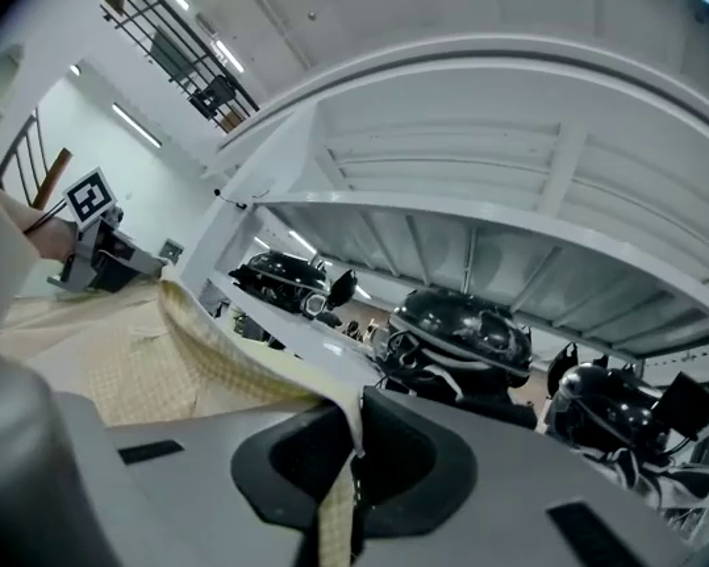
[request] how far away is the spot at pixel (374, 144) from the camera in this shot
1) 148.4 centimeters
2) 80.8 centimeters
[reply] 1
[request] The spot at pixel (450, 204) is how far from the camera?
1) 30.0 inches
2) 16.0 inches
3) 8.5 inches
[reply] 2
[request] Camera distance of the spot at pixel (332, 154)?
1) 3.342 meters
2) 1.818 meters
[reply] 2
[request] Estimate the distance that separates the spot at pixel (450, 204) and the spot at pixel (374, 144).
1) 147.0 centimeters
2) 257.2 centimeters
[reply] 1
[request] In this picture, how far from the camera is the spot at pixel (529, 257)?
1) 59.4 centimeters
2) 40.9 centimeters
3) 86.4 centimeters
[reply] 2
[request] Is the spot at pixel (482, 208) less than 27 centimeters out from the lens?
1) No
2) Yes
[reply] 1
